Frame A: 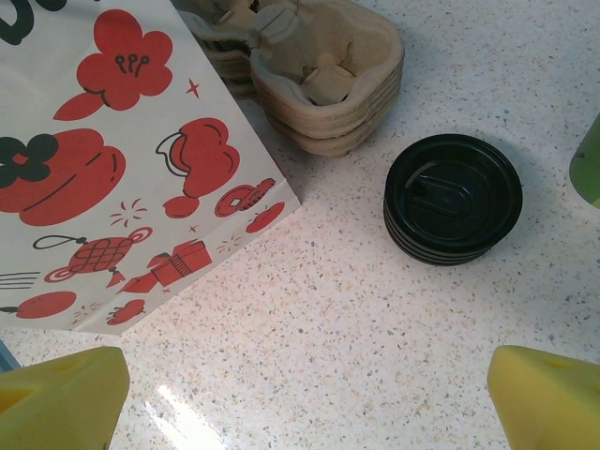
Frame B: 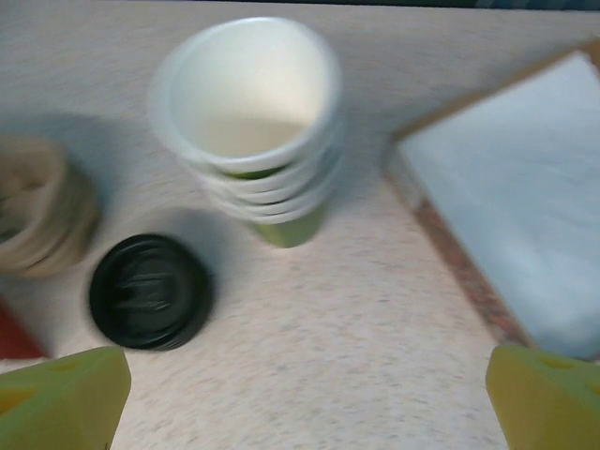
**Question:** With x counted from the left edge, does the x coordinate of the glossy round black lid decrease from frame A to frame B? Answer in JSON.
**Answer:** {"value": "yes"}

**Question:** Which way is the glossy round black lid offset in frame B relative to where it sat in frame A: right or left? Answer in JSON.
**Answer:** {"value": "left"}

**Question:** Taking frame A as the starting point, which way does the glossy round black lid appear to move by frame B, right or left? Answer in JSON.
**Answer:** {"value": "left"}

